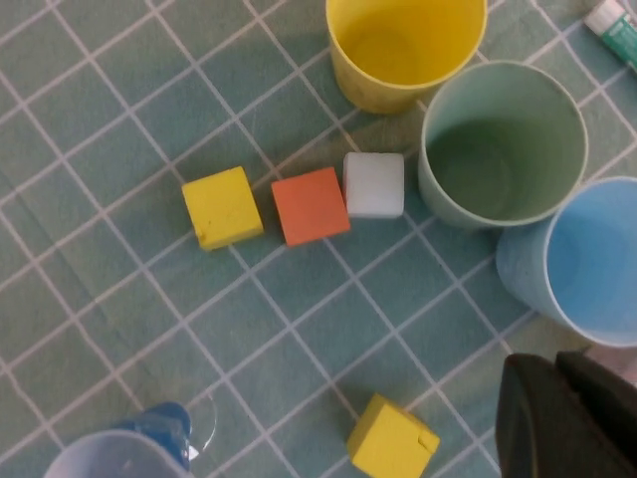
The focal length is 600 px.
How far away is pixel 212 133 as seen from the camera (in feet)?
1.239

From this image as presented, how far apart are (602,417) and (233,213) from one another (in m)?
0.261

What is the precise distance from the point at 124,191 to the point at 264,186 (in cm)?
8.5

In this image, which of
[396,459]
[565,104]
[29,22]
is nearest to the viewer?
[565,104]

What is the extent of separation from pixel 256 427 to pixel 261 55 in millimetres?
230

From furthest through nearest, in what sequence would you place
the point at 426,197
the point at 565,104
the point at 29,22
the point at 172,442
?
the point at 29,22 → the point at 426,197 → the point at 565,104 → the point at 172,442

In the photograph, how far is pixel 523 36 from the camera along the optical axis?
1.293 feet

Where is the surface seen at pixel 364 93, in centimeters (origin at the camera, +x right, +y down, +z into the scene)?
(2.5, -8.3, 33.2)

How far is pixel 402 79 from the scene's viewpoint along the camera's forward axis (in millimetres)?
382

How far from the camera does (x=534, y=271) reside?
310 mm

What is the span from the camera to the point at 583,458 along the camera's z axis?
79 mm

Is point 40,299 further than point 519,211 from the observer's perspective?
Yes

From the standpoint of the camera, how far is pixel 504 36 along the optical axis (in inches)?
15.47

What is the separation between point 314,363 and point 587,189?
18.1cm

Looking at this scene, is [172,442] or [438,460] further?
[438,460]

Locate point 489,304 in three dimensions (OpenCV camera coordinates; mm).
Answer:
(105, 37, 376)

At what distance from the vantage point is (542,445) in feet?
0.273

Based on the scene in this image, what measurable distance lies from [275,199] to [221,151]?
63mm

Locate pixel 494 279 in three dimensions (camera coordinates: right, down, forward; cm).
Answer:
(10.8, 2.1, 37.8)

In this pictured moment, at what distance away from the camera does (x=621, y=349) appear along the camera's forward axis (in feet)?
1.241

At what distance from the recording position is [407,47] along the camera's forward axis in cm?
38.2

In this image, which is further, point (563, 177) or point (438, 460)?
point (438, 460)

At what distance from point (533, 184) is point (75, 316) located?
0.906 ft
